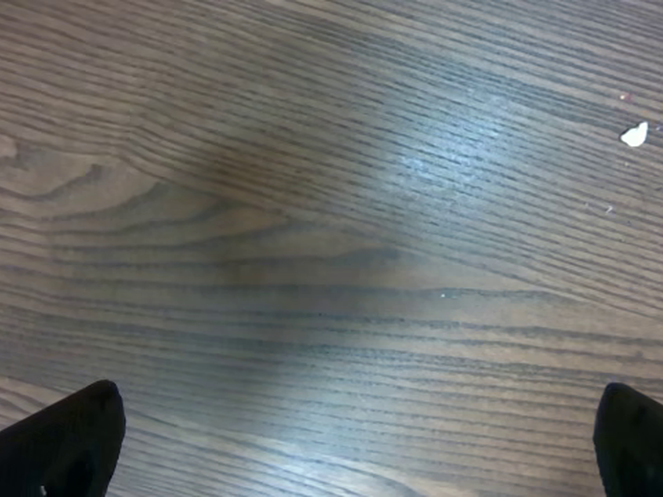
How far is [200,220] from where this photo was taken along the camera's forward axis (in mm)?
218

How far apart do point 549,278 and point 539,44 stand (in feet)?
0.361

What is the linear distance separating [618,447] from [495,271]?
0.465ft

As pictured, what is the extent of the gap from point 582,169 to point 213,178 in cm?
17.5

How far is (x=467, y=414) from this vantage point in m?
0.236

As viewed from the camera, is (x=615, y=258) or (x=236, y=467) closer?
(x=615, y=258)

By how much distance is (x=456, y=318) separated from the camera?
0.737 feet

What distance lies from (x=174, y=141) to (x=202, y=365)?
0.369 feet

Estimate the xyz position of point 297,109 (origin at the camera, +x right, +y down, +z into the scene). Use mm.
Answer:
(-15, -63, 206)

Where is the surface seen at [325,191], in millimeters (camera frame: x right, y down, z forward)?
(-3, -27, 214)

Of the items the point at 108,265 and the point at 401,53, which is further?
the point at 108,265

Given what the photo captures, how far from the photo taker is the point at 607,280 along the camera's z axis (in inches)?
8.59

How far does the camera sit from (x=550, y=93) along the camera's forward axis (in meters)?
0.201

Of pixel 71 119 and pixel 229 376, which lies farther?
pixel 229 376

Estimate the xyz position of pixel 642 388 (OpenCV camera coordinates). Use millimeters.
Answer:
(166, 75, 230)

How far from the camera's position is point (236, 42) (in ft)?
0.660

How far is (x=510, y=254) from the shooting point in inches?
8.55

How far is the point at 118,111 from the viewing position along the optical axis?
0.209 m

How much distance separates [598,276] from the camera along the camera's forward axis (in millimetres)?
218

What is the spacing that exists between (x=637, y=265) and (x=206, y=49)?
9.10 inches

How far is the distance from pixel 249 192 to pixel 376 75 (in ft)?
0.261
